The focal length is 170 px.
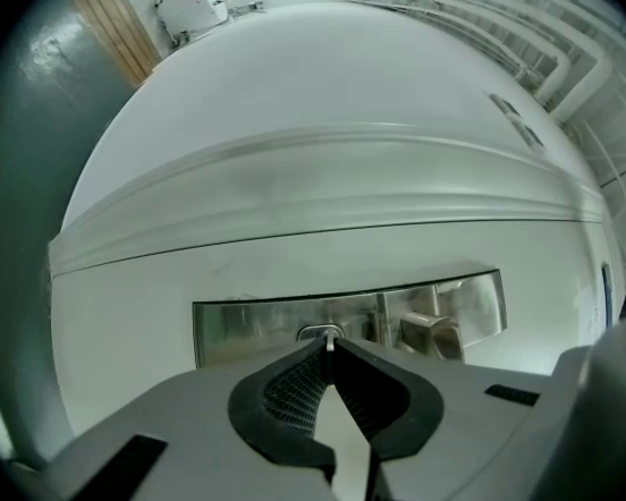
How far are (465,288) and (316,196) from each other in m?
0.164

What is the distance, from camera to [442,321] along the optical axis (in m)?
0.079

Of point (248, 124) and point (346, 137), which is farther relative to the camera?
point (248, 124)

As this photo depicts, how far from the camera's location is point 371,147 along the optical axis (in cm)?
15.5

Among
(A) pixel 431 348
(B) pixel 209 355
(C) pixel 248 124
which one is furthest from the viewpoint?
(C) pixel 248 124

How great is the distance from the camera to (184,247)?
6.39 inches

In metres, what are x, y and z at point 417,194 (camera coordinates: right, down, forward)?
(0.104, -0.058, 0.151)

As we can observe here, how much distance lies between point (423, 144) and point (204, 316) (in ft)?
0.932

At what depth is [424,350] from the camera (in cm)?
8.1

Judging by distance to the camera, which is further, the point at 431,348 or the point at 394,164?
the point at 394,164

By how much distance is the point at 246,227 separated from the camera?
0.158 m

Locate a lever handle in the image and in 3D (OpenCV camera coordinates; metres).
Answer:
(430, 334), at (0.065, 0.048, 0.077)

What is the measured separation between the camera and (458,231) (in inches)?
5.63

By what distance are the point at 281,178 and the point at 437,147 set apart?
0.570 ft

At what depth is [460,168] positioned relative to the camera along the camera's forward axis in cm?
14.6

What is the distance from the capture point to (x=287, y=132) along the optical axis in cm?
16.7

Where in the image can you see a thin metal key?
(329, 341)

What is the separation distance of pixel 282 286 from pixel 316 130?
0.161m

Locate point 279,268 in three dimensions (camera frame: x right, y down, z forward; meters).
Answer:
(-0.029, 0.015, 0.147)
